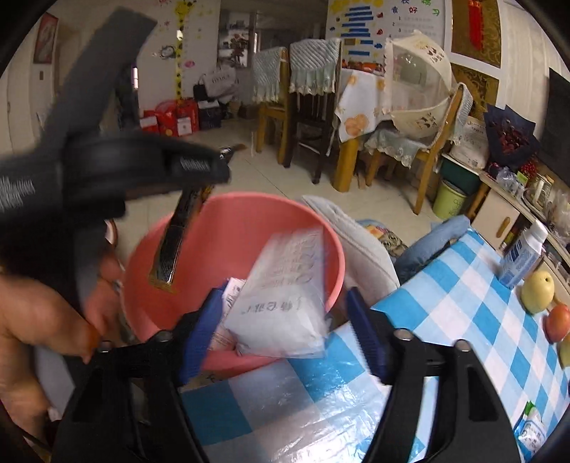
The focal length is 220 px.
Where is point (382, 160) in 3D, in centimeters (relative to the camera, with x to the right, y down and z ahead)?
(72.9, -57.5, 148.9)

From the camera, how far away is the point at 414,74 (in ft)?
3.37

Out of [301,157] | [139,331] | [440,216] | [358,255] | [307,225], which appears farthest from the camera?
[301,157]

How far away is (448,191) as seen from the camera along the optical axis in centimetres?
113.8

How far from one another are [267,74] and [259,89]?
0.482ft

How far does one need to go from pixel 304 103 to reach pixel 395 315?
1.41 metres

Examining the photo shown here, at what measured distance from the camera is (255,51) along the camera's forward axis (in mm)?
2998

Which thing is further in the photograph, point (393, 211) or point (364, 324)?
point (393, 211)

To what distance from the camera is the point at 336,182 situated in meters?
1.37

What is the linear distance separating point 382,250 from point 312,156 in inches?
67.35

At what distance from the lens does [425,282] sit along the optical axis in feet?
0.82

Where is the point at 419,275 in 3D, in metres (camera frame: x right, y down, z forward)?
(0.184, 0.055, 0.262)

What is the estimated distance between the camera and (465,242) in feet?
1.09

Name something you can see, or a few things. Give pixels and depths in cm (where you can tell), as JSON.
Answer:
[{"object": "red apple", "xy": [558, 324]}, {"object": "pink bucket", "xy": [249, 221], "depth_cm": 29.2}, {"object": "yellow pear", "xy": [538, 292]}, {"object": "white bottle", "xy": [524, 253]}, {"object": "blue-and-white checked cloth", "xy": [445, 321], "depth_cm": 20.3}]

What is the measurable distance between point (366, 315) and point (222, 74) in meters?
3.20

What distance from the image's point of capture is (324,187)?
1.40 metres

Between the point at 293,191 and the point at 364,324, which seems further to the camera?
the point at 293,191

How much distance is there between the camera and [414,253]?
0.33 metres
